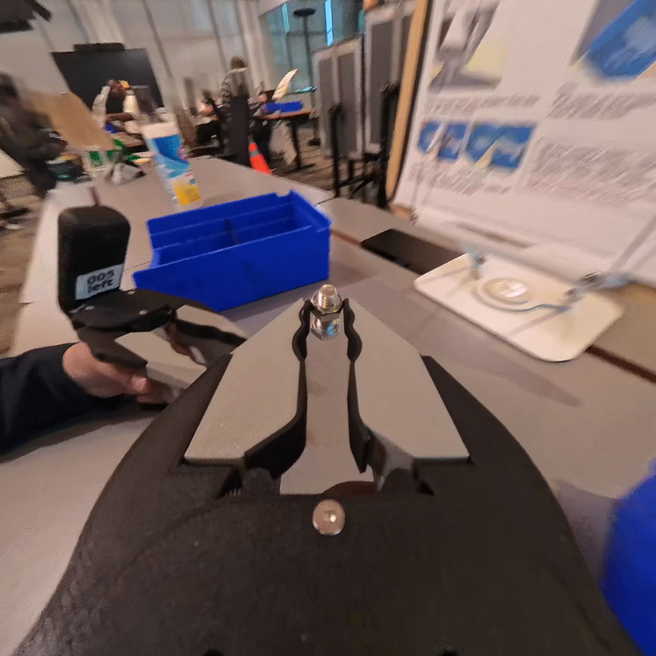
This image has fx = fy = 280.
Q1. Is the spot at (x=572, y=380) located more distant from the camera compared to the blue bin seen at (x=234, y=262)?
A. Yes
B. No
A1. B

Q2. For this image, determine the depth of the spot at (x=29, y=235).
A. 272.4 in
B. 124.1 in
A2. B

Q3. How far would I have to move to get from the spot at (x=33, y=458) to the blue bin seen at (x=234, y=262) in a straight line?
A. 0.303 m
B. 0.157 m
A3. A

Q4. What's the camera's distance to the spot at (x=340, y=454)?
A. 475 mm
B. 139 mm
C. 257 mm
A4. C

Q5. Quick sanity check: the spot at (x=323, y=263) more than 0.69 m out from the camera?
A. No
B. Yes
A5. A

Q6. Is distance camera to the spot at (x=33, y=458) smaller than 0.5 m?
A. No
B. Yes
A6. B

